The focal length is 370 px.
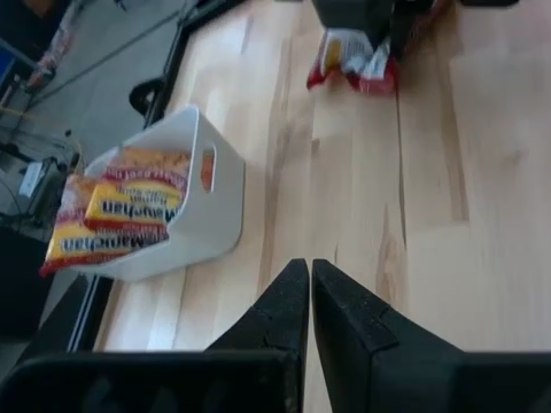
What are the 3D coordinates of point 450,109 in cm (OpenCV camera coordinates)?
(14.0, -7.7, 29.6)

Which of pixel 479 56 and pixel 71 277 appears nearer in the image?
pixel 479 56

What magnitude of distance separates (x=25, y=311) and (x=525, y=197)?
2.72m

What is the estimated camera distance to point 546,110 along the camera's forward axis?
0.832ft

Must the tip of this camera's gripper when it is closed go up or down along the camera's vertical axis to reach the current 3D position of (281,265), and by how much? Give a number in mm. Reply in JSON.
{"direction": "down", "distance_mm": 32}

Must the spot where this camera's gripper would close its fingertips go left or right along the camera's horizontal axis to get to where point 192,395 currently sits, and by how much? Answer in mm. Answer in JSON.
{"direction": "left", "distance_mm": 18}

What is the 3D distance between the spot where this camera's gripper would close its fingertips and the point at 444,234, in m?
0.18

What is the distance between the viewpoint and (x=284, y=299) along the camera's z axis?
3.03 inches

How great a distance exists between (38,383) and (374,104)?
0.35 m

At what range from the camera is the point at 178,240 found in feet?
1.08

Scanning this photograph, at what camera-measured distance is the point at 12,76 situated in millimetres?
4235

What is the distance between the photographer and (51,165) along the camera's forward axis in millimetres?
3132

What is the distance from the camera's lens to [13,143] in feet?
11.44

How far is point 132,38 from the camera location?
11.904ft

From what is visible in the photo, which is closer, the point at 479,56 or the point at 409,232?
the point at 409,232

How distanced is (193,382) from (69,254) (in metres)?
0.39

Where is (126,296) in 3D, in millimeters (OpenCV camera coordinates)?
(-175, 106, 434)

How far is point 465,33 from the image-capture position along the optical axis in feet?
1.05

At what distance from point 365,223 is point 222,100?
0.30m

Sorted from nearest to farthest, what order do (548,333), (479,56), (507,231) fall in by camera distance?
(548,333) < (507,231) < (479,56)

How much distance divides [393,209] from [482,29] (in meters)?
0.17

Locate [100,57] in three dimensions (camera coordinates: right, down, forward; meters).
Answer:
(-1.861, -1.578, 3.933)

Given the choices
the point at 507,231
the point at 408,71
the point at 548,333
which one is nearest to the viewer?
the point at 548,333

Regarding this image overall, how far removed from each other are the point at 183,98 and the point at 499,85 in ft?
1.42

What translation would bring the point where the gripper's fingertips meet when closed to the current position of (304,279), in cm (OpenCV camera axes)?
(-0.3, -0.3, -2.0)

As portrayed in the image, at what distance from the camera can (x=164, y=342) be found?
0.37m

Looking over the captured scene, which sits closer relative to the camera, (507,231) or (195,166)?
(507,231)
